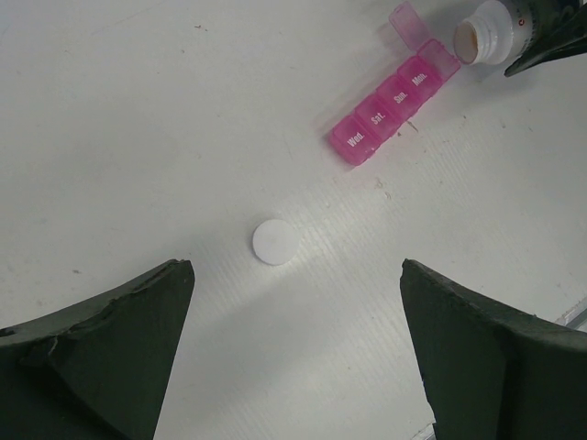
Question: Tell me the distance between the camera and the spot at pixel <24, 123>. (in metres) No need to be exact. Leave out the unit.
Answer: 0.29

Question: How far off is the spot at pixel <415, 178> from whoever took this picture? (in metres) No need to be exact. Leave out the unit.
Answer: 0.34

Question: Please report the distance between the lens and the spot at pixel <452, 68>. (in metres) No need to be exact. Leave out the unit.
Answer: 0.33

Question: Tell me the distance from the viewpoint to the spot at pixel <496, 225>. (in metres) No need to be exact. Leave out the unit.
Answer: 0.34

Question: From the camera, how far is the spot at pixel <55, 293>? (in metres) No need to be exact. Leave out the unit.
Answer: 0.28

